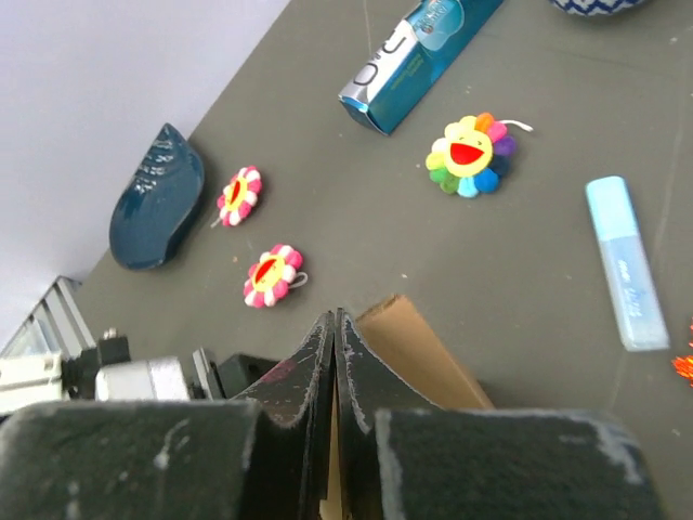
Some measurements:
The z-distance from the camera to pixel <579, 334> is 27.9 cm.
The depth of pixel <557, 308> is 29.1 cm.
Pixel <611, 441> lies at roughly 3.2 cm from the camera.
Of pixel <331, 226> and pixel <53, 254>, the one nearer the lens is pixel <331, 226>.
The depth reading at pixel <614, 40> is 34.0 cm.
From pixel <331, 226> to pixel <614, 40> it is 28.3 cm.
